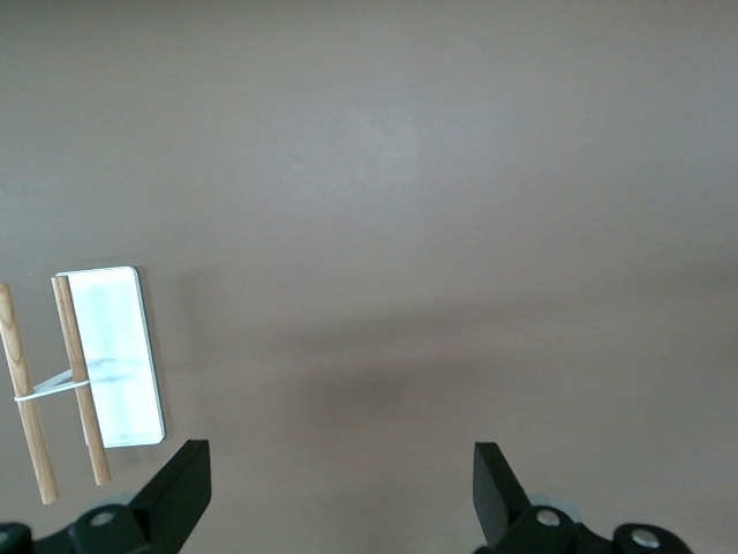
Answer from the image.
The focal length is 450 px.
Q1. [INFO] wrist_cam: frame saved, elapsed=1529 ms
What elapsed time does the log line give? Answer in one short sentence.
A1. The log line gives an elapsed time of 1529 ms.

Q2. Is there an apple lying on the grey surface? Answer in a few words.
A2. No, there's no apple.

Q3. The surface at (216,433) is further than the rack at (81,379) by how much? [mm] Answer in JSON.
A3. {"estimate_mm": 108}

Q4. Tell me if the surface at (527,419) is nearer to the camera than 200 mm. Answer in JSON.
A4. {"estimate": false}

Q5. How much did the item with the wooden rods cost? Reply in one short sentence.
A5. The photo doesn't show a price, so I can't tell what it cost.

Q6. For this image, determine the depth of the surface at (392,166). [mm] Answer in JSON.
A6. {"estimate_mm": 542}

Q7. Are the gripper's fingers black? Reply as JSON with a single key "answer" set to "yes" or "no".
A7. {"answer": "yes"}

